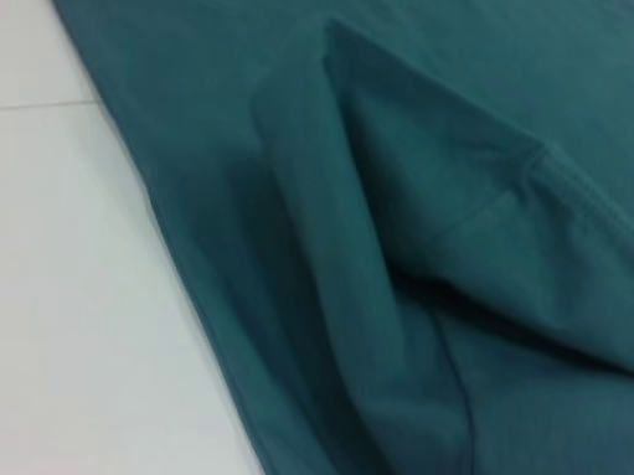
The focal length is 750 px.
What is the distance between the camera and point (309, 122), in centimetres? Its depth is about 24.6 cm.
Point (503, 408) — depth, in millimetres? About 244 mm from the camera.
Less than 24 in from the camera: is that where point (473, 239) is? Yep
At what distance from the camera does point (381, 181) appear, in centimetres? 25.8 cm, roughly.
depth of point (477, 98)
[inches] Its depth is about 15.2 in.
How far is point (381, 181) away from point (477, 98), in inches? Just about 6.0 in.
